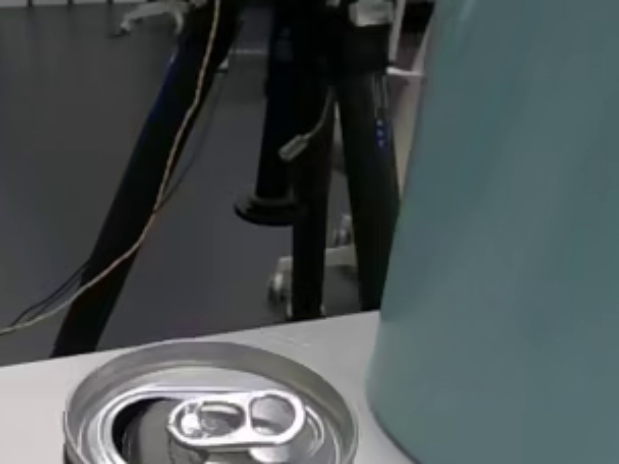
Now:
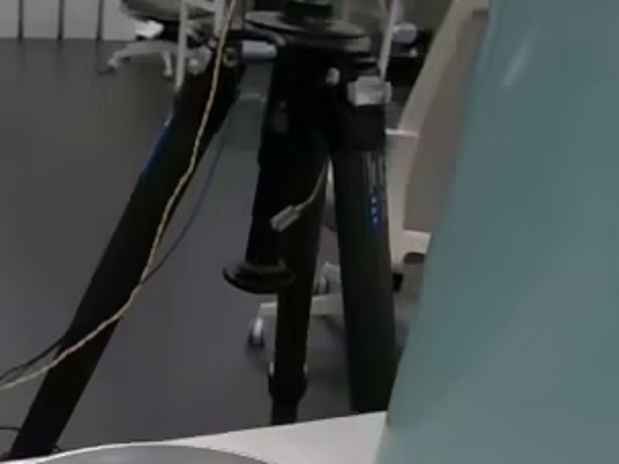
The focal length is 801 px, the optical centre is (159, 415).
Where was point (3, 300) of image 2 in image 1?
[24, 266]
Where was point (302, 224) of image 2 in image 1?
[311, 159]
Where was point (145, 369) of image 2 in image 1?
[167, 327]
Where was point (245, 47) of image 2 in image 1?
out of view
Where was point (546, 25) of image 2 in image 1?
out of view
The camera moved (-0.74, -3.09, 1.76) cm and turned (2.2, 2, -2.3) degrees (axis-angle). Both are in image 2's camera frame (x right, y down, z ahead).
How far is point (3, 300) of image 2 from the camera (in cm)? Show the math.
Same point in image 1: (24, 266)
Lens distortion: small
Without the rotation = (24, 266) rotated by (-2.2, -2, 2.3) degrees = (2, 291)
Shift in y = 291 − 300 = -9 px, too small to triangulate
Estimated depth ≈ 233.6 cm
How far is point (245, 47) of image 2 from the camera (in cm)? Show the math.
Same point in image 1: out of view, so can't triangulate
Estimated depth ≈ 58.6 cm
